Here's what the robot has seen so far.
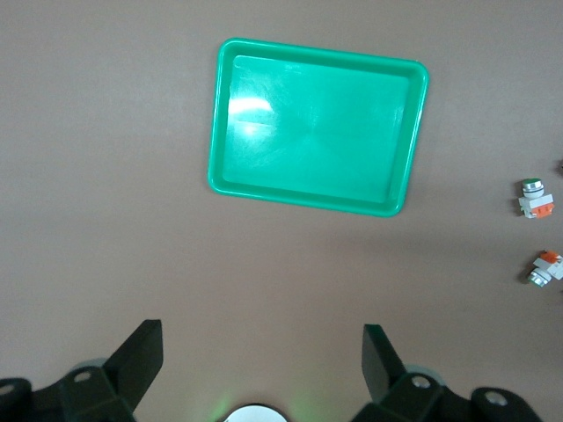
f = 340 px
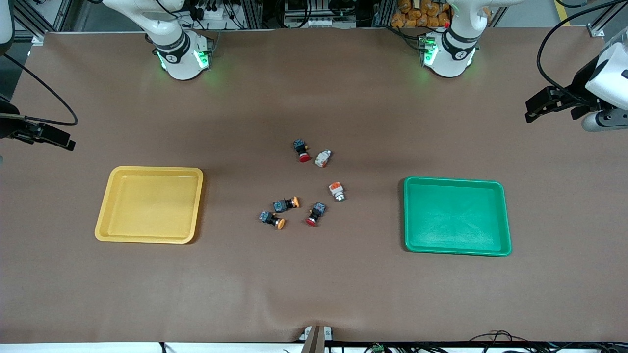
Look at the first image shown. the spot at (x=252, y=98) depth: 573 mm
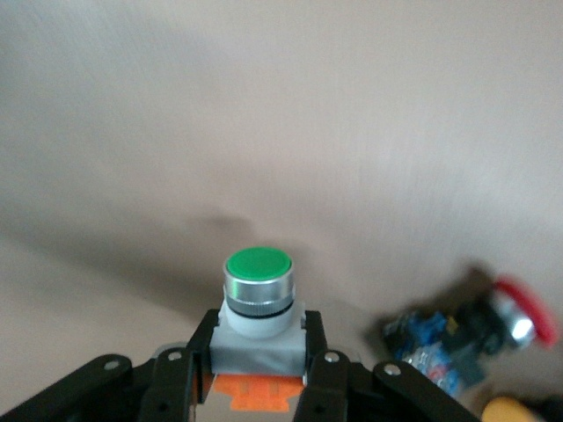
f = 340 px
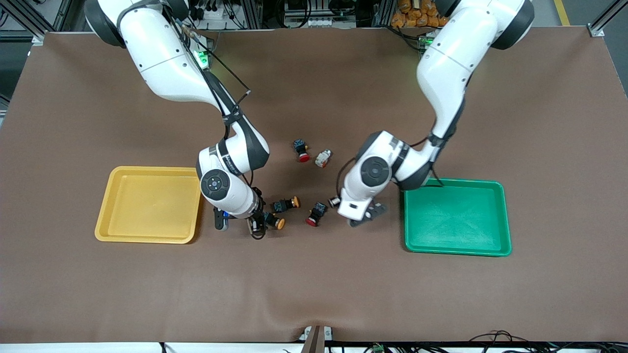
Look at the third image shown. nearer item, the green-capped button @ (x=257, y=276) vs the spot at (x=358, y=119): the green-capped button @ (x=257, y=276)
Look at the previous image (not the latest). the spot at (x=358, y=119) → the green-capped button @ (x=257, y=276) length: 86 mm
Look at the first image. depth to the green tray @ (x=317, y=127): 579 mm
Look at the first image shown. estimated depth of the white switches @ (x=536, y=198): 563 mm
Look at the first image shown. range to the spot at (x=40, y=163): 614 mm
